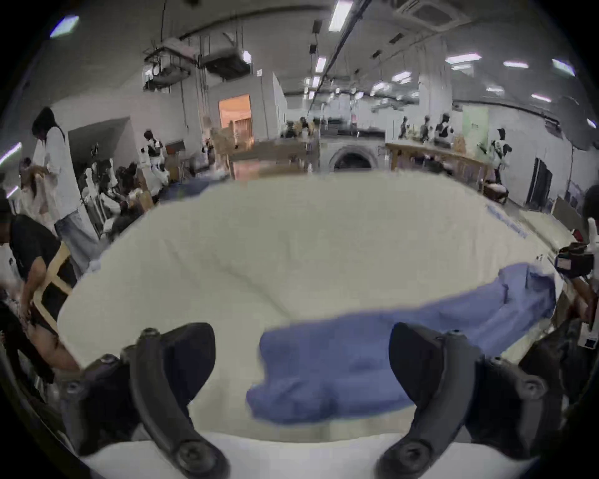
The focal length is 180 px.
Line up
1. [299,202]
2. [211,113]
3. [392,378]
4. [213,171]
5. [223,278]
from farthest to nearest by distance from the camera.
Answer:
[211,113], [213,171], [299,202], [223,278], [392,378]

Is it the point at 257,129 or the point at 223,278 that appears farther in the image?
the point at 257,129

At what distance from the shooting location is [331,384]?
0.172m

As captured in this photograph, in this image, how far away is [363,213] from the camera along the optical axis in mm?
526

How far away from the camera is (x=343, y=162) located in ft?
4.621

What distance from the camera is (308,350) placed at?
21.5cm

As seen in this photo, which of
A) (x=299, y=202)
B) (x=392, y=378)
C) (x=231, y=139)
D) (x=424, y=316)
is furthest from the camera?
(x=231, y=139)

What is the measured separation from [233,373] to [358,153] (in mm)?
1577

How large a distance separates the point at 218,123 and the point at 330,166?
5720 mm

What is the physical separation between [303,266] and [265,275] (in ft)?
0.252

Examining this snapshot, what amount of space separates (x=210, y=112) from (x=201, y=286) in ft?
22.310

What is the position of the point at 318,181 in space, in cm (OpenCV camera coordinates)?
(9.1, -29.4, 85.3)

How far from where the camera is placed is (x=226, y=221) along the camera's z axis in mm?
545

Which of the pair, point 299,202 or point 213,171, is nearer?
point 299,202

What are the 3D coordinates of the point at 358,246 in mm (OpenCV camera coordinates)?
(134, 14, 394)

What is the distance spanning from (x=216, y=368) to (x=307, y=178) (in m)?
0.901

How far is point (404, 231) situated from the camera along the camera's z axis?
42.9cm

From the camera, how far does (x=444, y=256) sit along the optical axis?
1.091 feet

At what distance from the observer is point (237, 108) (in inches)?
187.92

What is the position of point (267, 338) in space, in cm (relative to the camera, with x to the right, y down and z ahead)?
(-4.7, 14.3, 23.1)

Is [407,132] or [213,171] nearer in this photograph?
[213,171]

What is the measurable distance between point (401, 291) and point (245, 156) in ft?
5.186

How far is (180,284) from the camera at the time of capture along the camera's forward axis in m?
0.321
